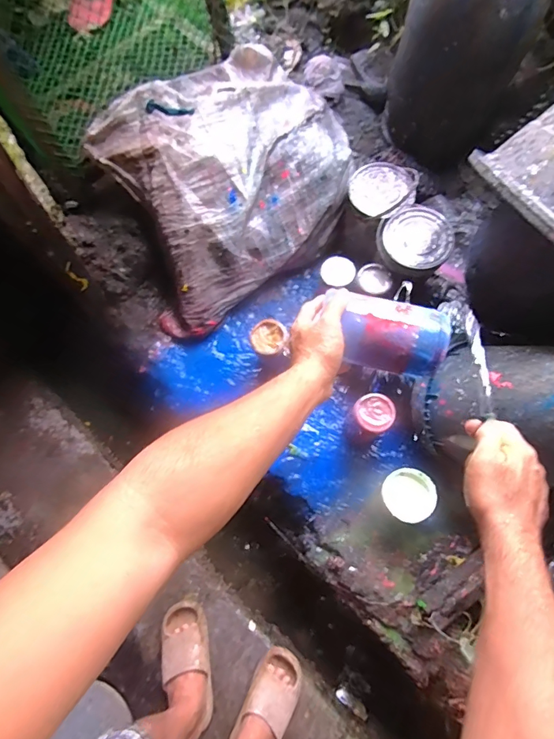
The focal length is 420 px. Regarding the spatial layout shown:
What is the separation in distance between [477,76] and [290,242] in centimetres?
64.2

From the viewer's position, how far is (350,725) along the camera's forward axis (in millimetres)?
1186

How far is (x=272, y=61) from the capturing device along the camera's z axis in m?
1.233

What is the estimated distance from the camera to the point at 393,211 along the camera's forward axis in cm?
110.1

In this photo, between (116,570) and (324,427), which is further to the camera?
(324,427)

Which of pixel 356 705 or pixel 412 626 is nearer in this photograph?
pixel 412 626

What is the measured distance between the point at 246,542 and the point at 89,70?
1.589 meters

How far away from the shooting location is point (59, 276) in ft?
4.577

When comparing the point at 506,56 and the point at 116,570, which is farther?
the point at 506,56

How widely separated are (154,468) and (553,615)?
1.122ft

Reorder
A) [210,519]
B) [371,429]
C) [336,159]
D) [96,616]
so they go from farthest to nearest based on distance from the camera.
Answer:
[336,159] > [371,429] > [210,519] > [96,616]

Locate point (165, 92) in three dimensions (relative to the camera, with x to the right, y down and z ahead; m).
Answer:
(-0.304, -0.756, 1.160)

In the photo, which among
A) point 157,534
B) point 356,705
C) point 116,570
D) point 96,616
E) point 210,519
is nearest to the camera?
point 96,616

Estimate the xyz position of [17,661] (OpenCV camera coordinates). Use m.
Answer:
(-0.136, 0.153, 0.223)

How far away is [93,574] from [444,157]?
144.7cm

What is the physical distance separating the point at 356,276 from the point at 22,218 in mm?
807

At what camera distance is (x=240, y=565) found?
1.395 meters

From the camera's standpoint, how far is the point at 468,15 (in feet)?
3.245

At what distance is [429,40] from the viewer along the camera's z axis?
3.572 ft

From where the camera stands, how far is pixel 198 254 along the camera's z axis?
1144 mm

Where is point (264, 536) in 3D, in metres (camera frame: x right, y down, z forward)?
(-0.043, 0.554, 1.408)

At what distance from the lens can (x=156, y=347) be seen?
49.13 inches

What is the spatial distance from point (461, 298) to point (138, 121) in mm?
1013
